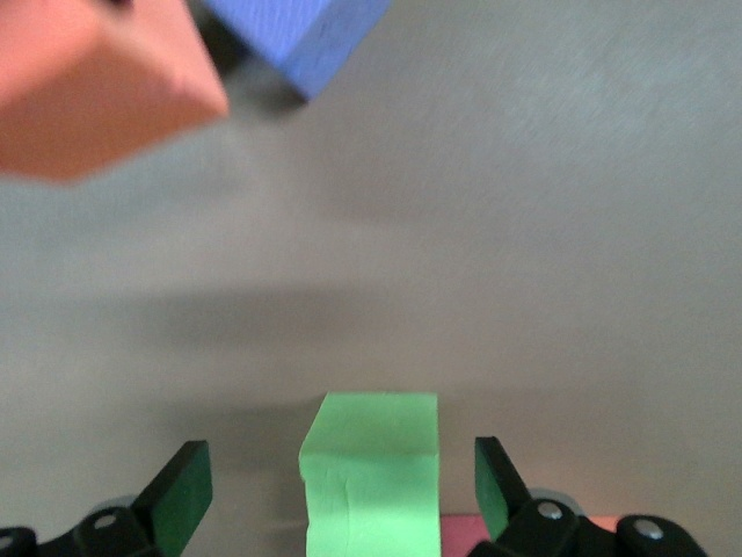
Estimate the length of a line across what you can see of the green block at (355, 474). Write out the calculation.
Physical span ≈ 5.7 cm
Opposite edges: (300, 474), (438, 474)
Span in pixels = 438 - 300 = 138 px
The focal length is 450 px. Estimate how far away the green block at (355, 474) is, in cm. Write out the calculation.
Depth = focal length * physical span / span in pixels = 450 * 5.7 / 138 = 18.6 cm
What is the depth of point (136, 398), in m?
0.26
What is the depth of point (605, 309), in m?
0.23
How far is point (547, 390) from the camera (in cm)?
23.6
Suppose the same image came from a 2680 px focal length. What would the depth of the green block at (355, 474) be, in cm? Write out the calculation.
Depth = focal length * physical span / span in pixels = 2680 * 5.7 / 138 = 110.7 cm
